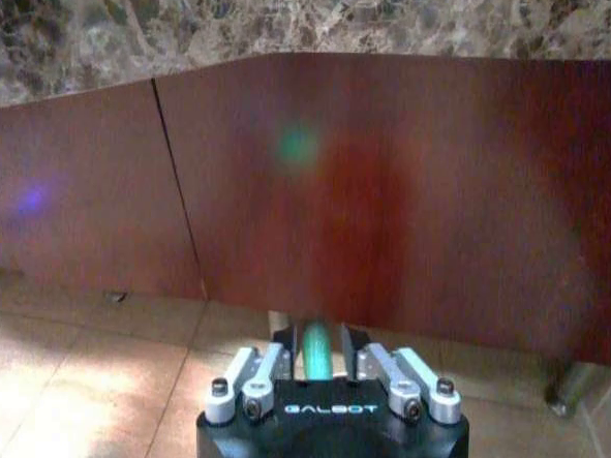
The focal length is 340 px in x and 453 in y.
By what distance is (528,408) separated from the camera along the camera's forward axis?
2.310 ft

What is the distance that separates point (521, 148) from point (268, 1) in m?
0.315

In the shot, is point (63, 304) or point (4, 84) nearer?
point (4, 84)

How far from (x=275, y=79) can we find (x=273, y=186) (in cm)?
12.0

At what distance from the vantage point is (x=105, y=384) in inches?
30.98

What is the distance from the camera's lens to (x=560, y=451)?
0.656 m

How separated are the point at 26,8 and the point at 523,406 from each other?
3.012ft

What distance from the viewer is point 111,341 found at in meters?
0.854

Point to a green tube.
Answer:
(315, 348)

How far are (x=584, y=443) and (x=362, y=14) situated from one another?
2.491 feet

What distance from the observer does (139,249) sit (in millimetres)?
613

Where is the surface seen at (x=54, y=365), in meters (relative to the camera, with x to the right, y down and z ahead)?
(-0.621, 0.253, 0.819)

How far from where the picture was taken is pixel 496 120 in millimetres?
390

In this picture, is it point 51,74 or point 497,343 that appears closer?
point 51,74

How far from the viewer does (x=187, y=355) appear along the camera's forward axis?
82.4 cm

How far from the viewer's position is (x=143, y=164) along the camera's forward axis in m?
0.522

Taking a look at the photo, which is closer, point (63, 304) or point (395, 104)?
point (395, 104)

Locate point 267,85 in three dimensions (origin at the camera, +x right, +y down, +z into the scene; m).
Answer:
(-0.048, -0.136, 0.426)
